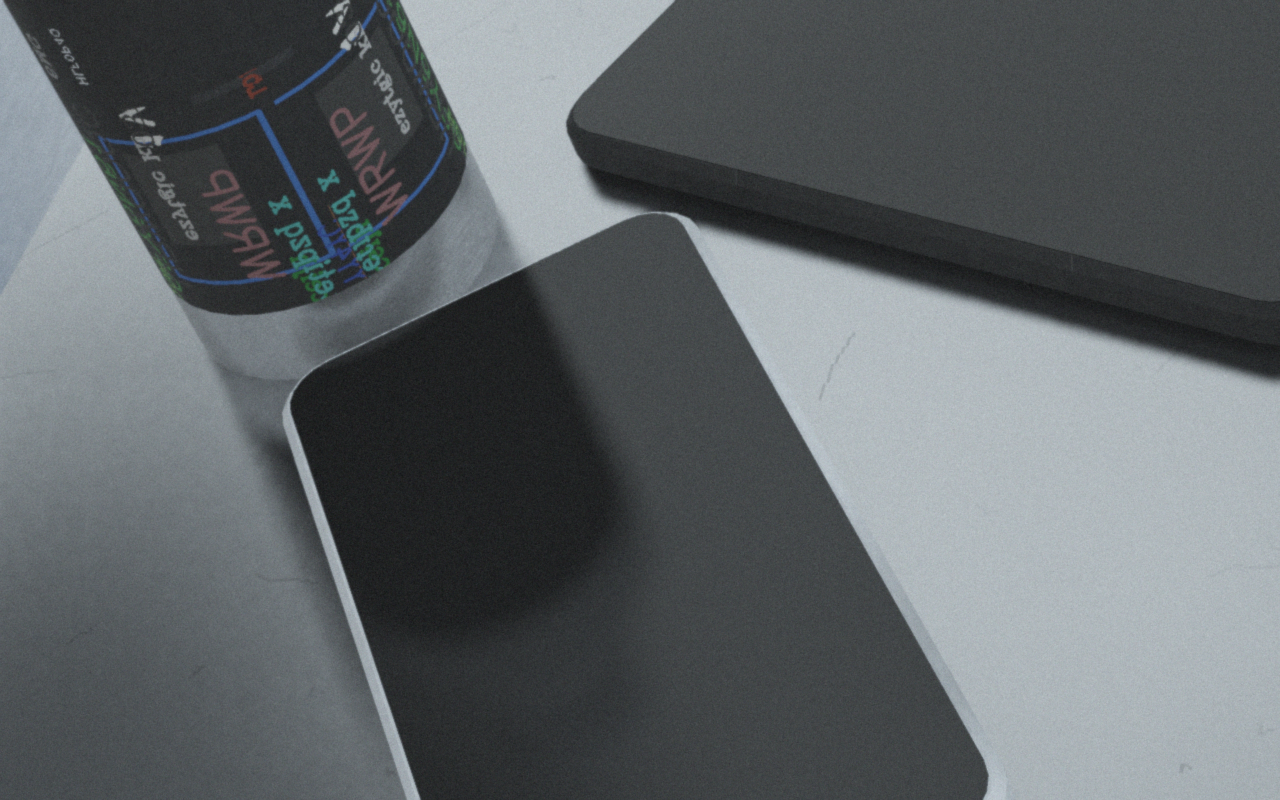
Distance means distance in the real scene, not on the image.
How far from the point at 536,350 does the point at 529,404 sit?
0.042 ft

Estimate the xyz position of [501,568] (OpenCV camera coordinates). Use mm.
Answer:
(-20, 25, 451)

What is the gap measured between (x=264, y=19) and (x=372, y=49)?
0.077 feet

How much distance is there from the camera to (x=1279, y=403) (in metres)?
0.433

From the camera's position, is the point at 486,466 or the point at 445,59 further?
the point at 445,59

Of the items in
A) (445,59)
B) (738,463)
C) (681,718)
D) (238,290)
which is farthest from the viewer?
(445,59)

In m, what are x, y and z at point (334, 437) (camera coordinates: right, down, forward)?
(-0.049, 0.006, 0.487)

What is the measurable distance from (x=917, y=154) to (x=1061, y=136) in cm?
2.4

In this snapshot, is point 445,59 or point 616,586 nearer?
point 616,586

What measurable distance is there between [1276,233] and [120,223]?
0.742 feet

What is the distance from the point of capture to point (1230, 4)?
0.490 metres

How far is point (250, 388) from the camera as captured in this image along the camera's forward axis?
0.519 metres

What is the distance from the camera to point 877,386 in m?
0.465

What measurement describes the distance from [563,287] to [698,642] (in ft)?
0.294

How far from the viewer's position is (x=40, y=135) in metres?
1.890

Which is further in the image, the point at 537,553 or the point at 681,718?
the point at 537,553

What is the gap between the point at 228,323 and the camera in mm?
512

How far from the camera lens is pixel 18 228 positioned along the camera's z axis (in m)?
1.820

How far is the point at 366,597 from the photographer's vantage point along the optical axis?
45.6cm

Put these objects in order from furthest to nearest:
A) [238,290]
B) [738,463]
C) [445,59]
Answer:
[445,59] → [238,290] → [738,463]

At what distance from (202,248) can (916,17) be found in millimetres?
126

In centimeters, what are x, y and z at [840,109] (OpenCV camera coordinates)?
(3.3, -4.8, 50.5)

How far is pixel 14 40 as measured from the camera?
6.526 ft
